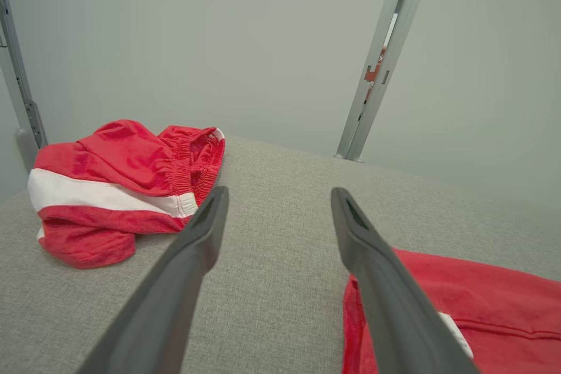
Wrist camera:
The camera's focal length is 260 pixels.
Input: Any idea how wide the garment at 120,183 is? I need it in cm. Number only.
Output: 21.2
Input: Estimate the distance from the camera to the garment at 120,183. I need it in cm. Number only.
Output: 23.0
